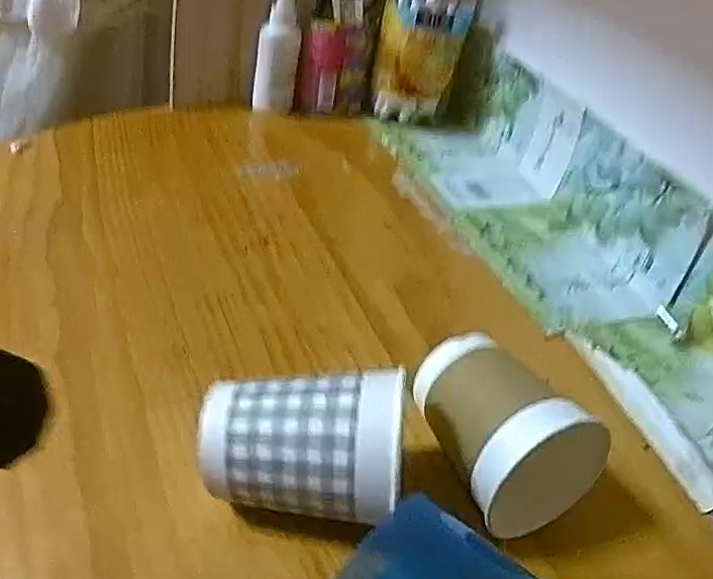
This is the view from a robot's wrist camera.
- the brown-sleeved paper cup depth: 24.3 centimetres.
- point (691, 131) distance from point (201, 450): 36.7 centimetres.
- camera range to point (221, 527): 26.5 centimetres.
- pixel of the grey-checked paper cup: (305, 444)
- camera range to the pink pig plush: Not in this picture.
